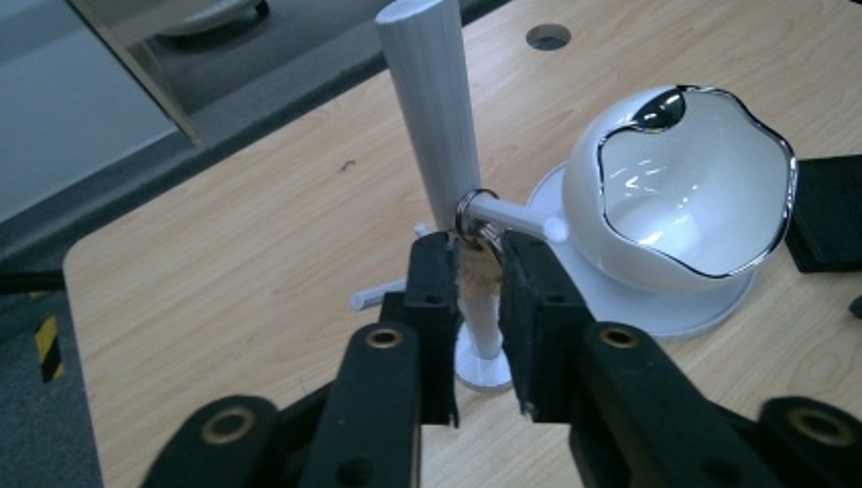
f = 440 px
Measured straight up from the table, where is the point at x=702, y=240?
2.1 centimeters

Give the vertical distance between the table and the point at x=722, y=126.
8.1 centimeters

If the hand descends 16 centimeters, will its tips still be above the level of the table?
yes

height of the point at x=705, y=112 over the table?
8.9 centimeters

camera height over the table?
31.4 centimeters

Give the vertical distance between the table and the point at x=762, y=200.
6.2 centimeters

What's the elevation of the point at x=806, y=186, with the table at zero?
1.8 centimeters

